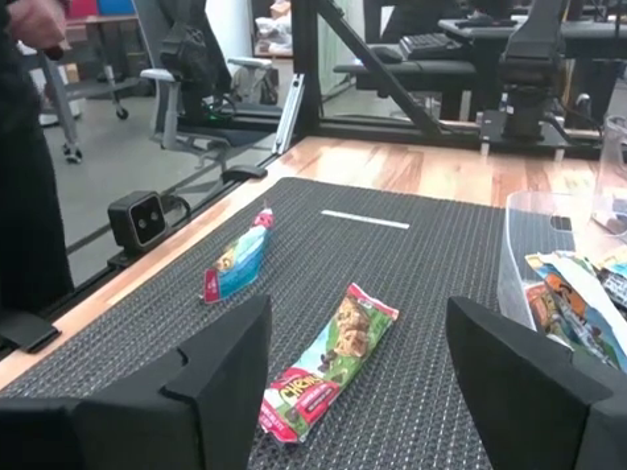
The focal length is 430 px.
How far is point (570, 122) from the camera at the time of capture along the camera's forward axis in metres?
0.717

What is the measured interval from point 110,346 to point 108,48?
4116 millimetres

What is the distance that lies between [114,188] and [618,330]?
2.857m

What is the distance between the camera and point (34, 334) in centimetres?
31.6

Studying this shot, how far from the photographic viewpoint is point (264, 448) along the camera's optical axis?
23.7 cm

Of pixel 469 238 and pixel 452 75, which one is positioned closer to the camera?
pixel 469 238

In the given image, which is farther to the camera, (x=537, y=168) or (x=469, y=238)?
(x=537, y=168)

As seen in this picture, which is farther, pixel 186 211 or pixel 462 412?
pixel 186 211

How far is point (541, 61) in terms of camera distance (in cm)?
59.9

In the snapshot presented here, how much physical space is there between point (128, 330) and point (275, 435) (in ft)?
0.522

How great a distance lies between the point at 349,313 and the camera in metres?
0.307

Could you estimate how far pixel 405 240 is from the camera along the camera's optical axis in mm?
442

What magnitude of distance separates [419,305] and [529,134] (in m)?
0.459

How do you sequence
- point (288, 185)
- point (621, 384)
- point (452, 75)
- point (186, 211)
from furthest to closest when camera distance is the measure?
point (452, 75)
point (288, 185)
point (186, 211)
point (621, 384)

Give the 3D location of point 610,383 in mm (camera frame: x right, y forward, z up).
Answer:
(44, 62, -22)

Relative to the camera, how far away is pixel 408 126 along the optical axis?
0.754 metres

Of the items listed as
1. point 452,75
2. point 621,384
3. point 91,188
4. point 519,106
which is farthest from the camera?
point 91,188

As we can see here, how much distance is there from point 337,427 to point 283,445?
33 mm

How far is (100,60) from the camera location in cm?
363.2

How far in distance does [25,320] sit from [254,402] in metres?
0.316

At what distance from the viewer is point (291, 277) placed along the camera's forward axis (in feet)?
1.264

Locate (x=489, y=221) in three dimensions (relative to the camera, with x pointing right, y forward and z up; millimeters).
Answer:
(195, 475, 15)

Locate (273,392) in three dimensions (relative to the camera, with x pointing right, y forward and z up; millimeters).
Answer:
(-23, 245, -90)
